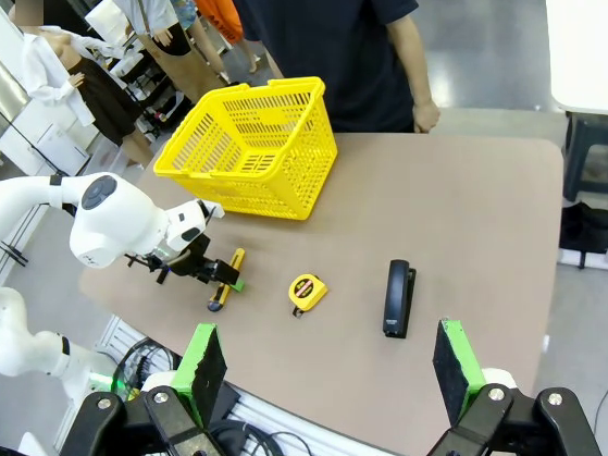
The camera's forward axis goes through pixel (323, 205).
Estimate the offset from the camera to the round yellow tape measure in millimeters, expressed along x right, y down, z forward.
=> (-28, 142, 678)
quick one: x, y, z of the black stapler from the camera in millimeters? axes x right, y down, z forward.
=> (112, 136, 574)
